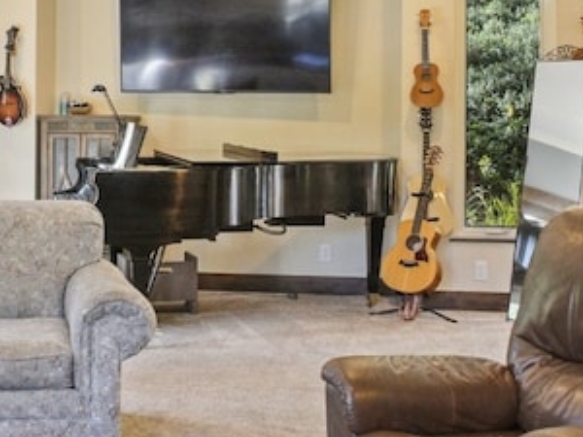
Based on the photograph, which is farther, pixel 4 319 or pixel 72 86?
pixel 72 86

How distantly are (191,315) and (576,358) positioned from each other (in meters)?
3.75

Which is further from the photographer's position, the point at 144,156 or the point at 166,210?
the point at 144,156

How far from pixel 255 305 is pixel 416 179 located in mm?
1231

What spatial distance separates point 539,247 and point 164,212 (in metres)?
2.66

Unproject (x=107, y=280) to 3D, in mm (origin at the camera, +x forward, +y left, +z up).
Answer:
(3835, 630, -215)

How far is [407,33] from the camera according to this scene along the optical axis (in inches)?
268

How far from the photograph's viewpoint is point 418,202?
21.9 ft

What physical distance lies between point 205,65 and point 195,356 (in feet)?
7.46

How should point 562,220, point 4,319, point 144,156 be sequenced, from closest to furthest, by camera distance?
point 562,220 → point 4,319 → point 144,156

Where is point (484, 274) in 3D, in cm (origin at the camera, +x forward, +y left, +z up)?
(696, -115, -33)

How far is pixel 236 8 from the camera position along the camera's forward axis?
700 centimetres

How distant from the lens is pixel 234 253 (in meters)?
7.36

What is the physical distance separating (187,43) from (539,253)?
429 cm

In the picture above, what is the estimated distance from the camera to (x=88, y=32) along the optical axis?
7.31 metres

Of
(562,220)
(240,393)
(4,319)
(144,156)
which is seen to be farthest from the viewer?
(144,156)

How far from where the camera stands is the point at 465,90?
23.0ft

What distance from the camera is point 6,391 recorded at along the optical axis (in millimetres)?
3569

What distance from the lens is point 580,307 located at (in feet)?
9.66

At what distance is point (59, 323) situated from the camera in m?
3.92

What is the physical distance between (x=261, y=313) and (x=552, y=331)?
12.1ft

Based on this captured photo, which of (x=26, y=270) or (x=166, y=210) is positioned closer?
(x=26, y=270)

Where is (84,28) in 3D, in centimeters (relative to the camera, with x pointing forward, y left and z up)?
(732, 138, 127)
